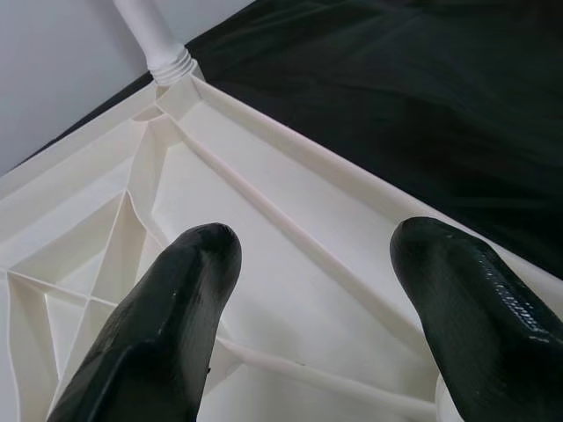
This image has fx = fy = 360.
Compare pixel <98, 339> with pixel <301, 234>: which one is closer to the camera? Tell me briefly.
Going with pixel <98, 339>.

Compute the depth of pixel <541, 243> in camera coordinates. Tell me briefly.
Approximately 18.2 cm.

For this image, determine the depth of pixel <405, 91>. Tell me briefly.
29.8 cm.

